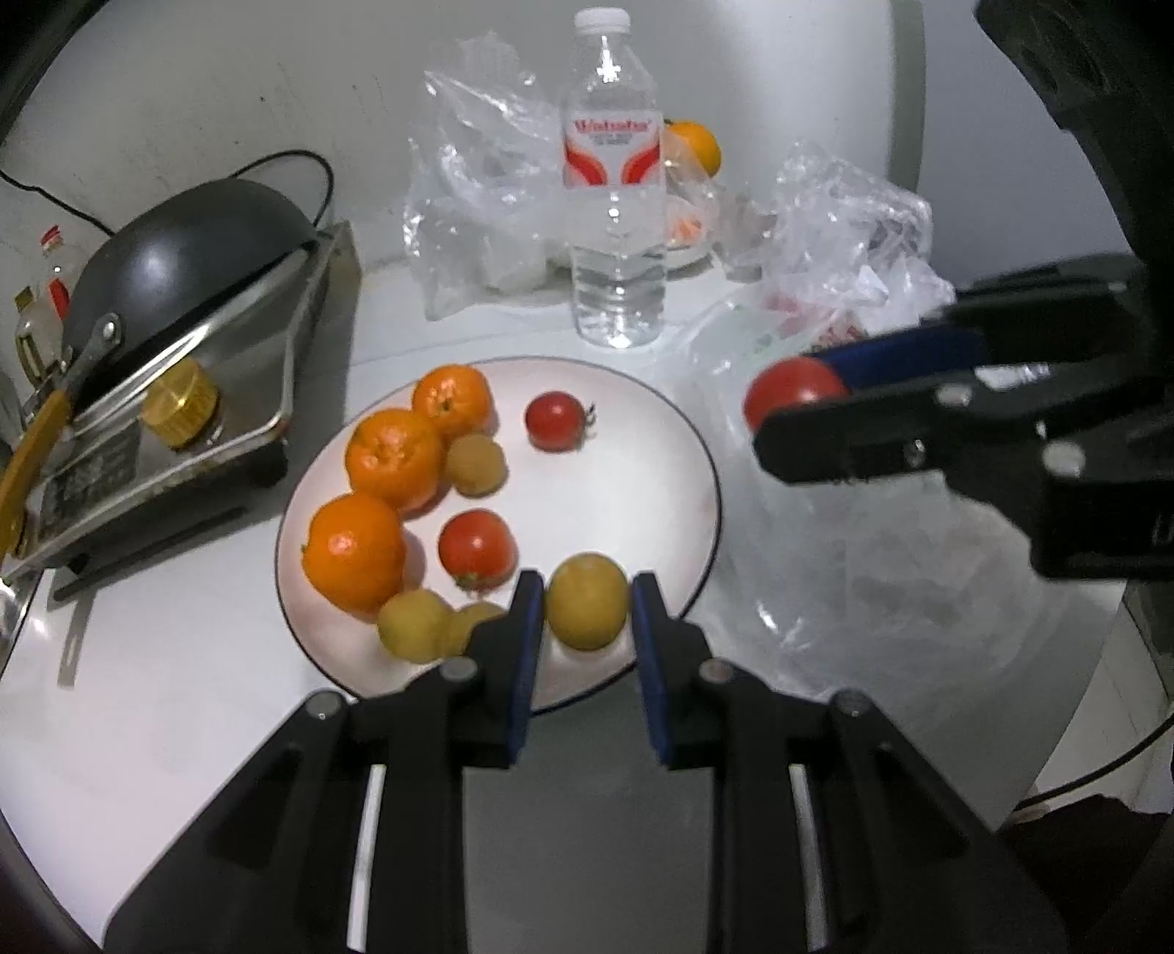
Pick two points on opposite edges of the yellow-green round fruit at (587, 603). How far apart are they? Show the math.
Actual span ≈ 2.6 cm
Edge pixels: (587, 553), (587, 650)
Span in the image = 650 − 553 = 97 px
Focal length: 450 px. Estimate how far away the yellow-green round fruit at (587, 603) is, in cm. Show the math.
Depth = focal length × actual span / span in the image = 450 × 2.6 / 97 = 12.1 cm
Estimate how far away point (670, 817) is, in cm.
10.6
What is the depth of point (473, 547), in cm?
14.8
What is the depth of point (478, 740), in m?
0.065
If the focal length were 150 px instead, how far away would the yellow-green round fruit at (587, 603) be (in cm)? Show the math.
Depth = focal length × actual span / span in the image = 150 × 2.6 / 97 = 4.0 cm
